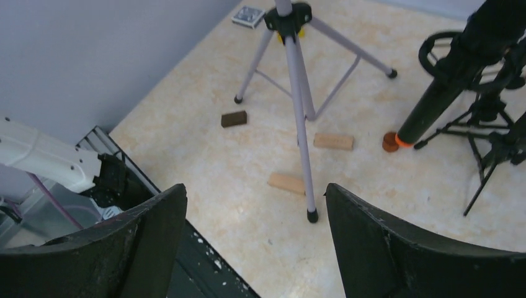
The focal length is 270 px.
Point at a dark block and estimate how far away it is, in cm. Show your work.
Location: (232, 119)
Opposite edges: (221, 121), (247, 116)
Apparent size = √((247 - 221)² + (121 - 116)²) = 26 px
Actual size ≈ 6.4 cm
Distance from the camera = focal length · actual size / apparent size = 270 · 6.4 / 26 = 66.5 cm
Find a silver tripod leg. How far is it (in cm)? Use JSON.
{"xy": [296, 68], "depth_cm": 36.2}
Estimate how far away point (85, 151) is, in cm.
47.1
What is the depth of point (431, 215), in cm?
43.4
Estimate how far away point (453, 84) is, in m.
0.31
